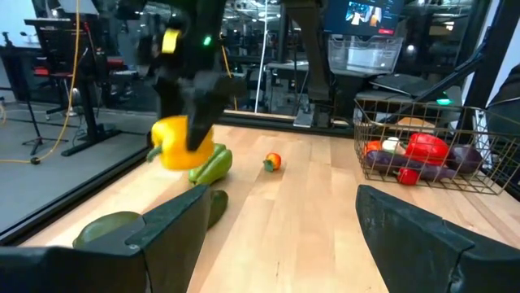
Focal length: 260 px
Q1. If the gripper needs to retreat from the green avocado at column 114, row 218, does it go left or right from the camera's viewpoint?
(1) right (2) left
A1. 1

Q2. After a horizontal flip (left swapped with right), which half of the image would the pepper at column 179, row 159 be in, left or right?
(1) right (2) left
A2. 1

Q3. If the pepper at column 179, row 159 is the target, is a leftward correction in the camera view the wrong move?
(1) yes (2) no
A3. 2

